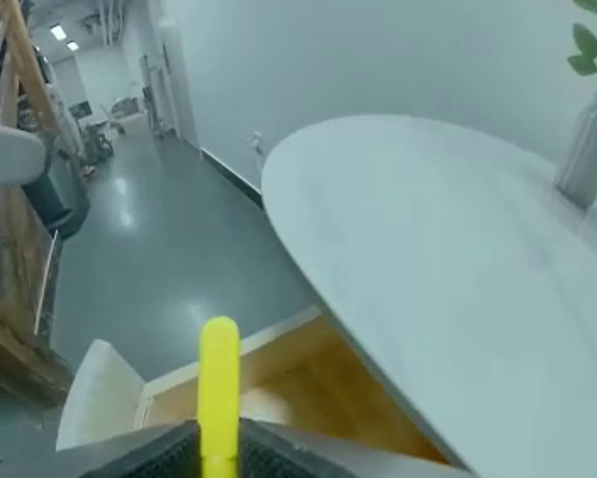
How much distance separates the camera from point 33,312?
0.657 m

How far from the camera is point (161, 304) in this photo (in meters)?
0.969

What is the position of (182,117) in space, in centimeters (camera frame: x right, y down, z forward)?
(-117.5, -138.0, 257.1)

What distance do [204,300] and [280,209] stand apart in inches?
38.09

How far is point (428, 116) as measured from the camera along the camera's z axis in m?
0.632

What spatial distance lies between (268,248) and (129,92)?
13.242 feet

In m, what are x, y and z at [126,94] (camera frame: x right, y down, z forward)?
(-2.526, -2.493, 3.376)

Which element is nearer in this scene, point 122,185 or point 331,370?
point 331,370

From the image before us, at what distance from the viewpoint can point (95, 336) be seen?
30.72 inches

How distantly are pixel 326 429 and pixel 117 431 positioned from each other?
221 mm

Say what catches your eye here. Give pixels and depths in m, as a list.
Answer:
- screwdriver (217, 412): 0.085 m

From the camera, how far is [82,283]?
1.000 metres

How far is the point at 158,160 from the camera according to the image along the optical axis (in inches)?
93.16

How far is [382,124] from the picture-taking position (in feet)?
1.207

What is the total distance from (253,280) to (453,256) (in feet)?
3.449

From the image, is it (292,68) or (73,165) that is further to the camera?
(73,165)

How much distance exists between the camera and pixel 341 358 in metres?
0.318

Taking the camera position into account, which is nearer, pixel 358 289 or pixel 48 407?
pixel 358 289
